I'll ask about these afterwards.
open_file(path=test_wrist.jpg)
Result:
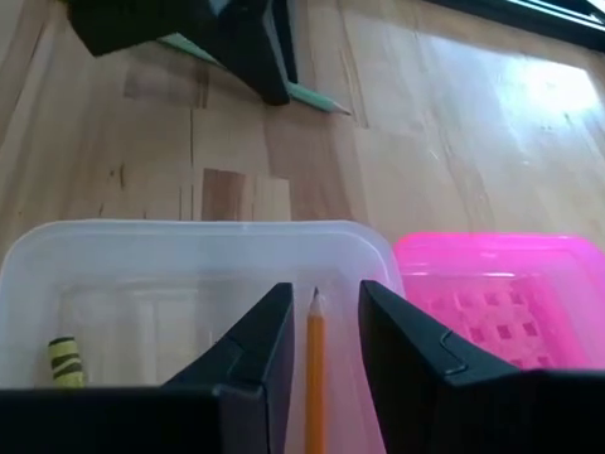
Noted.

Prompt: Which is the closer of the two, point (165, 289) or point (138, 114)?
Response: It's point (165, 289).

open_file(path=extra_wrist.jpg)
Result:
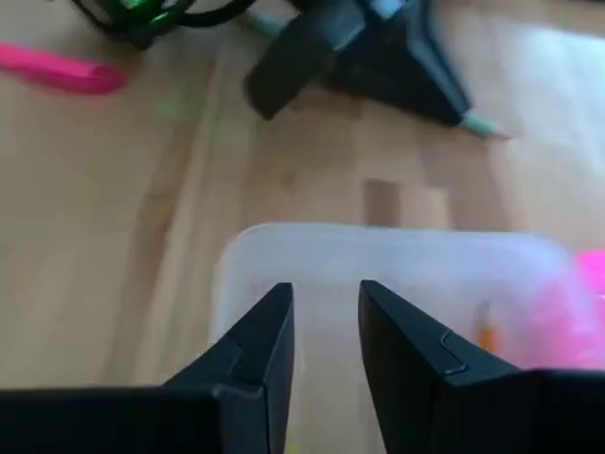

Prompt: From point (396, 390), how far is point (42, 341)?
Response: I'd say 13 cm.

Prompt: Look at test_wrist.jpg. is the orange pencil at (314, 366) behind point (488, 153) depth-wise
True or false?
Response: False.

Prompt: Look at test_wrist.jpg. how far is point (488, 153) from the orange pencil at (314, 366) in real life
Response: Around 20 cm.

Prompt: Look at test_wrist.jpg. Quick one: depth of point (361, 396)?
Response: The depth is 17 cm.

